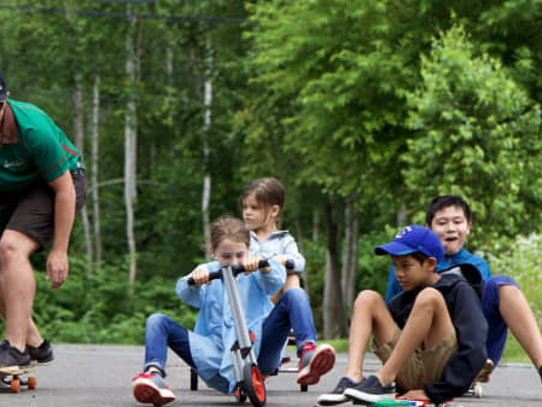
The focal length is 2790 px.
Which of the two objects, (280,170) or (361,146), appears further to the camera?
(280,170)

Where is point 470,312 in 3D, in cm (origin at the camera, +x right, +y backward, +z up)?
(97, -1357, -53)

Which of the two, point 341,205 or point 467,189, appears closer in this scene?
point 467,189

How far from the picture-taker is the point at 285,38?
57.8 meters

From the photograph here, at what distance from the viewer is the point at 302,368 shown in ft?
49.6

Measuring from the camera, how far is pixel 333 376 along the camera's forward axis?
21.4 metres

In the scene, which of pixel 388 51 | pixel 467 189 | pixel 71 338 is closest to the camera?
pixel 467 189

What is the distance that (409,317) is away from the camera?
13328mm

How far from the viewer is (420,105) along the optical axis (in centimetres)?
4242

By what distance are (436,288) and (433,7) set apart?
40528mm

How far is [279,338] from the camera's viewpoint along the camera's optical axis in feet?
51.9

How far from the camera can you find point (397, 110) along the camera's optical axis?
53.5m

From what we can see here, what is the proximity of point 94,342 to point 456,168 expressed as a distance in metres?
31.0

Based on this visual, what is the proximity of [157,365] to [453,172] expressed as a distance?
26821 millimetres

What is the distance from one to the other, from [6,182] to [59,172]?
1.37ft

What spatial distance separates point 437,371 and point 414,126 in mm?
29153

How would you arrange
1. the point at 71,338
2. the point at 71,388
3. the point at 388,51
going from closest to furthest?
the point at 71,388 < the point at 388,51 < the point at 71,338

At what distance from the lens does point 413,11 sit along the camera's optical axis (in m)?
54.3

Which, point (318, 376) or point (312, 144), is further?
point (312, 144)

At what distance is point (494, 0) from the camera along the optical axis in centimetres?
5328

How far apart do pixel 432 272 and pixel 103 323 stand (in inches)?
2587

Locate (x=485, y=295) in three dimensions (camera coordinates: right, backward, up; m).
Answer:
(1.20, -15.63, -0.51)

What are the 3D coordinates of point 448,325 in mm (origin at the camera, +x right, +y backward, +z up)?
(856, -13490, -588)
